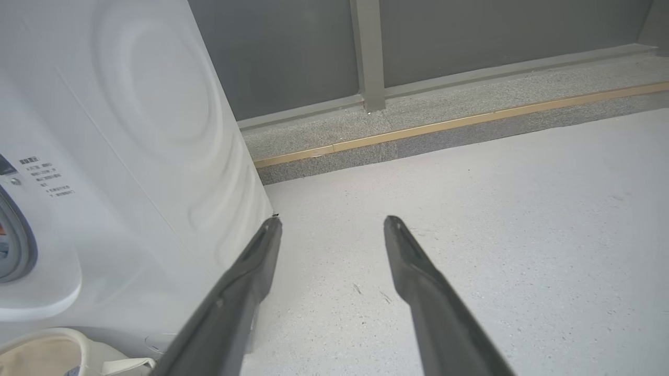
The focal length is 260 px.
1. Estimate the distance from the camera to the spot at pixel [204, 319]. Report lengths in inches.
approximately 3 inches
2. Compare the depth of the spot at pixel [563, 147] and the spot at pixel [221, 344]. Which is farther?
the spot at pixel [563, 147]
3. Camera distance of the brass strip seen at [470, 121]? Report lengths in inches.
approximately 38 inches
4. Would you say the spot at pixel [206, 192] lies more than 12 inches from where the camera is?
yep
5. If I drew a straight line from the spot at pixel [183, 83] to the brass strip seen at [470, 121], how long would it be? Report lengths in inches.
approximately 37 inches
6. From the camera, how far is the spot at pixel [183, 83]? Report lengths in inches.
approximately 18 inches
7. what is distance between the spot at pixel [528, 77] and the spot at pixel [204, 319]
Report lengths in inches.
approximately 60 inches
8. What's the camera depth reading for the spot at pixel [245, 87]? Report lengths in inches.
approximately 43 inches
